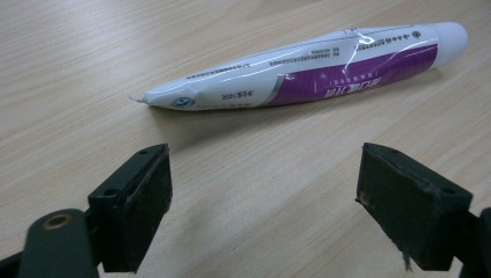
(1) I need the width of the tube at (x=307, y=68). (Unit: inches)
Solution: My estimate is 1.3in.
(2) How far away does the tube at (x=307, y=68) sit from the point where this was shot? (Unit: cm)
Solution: It's about 14.1cm away.
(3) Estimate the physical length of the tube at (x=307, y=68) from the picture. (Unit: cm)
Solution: It comes to about 18.6cm.
